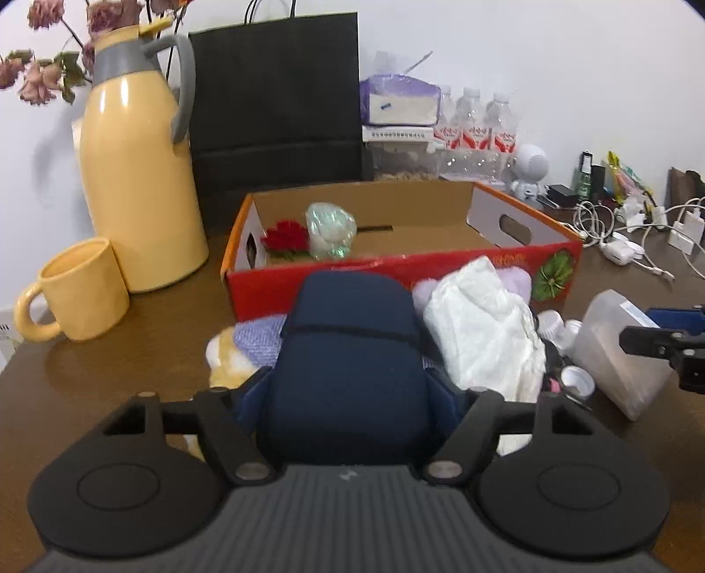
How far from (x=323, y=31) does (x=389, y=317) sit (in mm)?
426

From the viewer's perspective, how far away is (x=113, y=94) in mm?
228

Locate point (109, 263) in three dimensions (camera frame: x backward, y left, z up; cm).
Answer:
(-27.1, 24.6, 3.1)

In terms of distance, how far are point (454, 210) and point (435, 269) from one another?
0.870 feet

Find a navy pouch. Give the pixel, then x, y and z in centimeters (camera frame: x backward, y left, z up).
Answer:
(347, 344), at (-14.4, 0.1, -2.2)

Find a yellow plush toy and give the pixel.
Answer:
(222, 361)

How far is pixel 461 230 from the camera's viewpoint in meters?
0.456

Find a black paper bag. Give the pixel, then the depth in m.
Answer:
[278, 97], 0.398 m

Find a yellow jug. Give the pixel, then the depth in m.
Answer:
(136, 176), 0.273 m

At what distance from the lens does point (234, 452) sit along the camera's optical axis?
66 millimetres

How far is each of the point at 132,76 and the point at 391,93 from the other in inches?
12.47

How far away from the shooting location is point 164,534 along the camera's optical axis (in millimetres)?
37

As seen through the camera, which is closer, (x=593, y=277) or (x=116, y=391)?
(x=116, y=391)

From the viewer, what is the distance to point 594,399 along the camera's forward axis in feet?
0.623

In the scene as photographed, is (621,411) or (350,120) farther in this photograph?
(350,120)

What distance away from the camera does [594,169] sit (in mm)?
570

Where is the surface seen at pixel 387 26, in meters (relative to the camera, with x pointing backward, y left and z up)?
(-0.430, -0.066, 0.467)

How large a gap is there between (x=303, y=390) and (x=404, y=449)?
0.045 metres

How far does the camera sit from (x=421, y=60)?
18.37 inches

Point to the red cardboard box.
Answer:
(396,273)

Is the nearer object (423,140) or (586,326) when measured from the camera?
(586,326)

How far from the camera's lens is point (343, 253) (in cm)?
37.8
